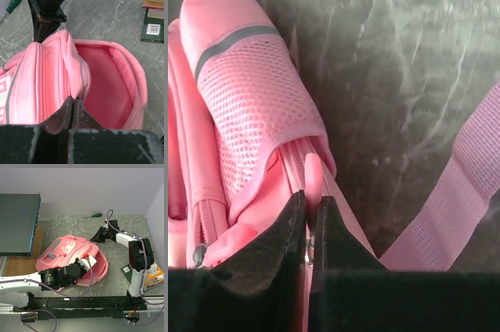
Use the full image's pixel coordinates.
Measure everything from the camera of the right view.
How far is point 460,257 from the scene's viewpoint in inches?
7.78

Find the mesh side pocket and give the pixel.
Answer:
(256,109)

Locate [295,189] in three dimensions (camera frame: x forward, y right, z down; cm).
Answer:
(17.6, -1.8, 1.0)

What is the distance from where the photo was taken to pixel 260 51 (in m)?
0.205

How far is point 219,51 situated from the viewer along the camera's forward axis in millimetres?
212

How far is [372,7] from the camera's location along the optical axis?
0.190 meters

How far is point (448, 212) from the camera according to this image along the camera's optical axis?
0.167 metres

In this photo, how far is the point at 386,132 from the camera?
0.691 feet

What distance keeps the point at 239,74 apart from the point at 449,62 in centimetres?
10.2

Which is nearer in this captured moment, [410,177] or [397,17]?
[397,17]

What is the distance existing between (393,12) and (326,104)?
79mm

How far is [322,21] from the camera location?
0.222m

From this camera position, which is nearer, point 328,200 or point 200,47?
point 328,200

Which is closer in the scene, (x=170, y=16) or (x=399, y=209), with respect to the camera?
(x=399, y=209)

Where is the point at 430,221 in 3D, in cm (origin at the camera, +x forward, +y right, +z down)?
(17.0, 4.1, 2.4)

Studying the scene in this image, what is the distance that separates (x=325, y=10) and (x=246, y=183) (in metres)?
0.106

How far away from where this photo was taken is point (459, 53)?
162mm
